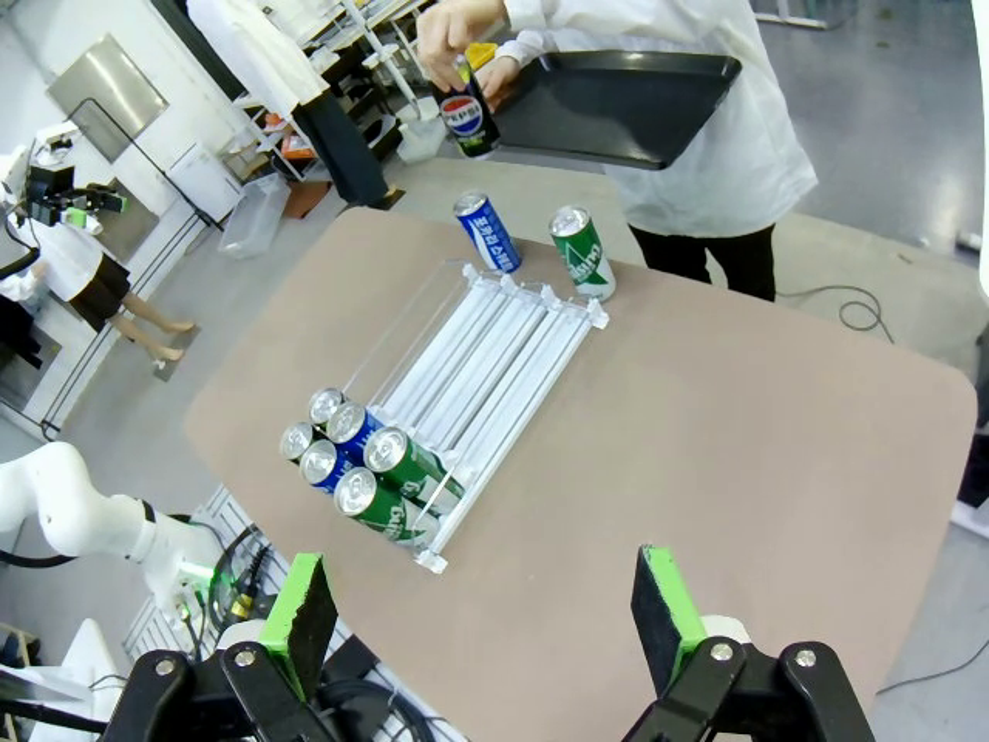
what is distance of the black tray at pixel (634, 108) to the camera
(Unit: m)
0.674

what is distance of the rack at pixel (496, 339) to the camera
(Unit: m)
0.757

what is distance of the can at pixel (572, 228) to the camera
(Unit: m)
0.629

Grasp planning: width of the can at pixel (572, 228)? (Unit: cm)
4.7

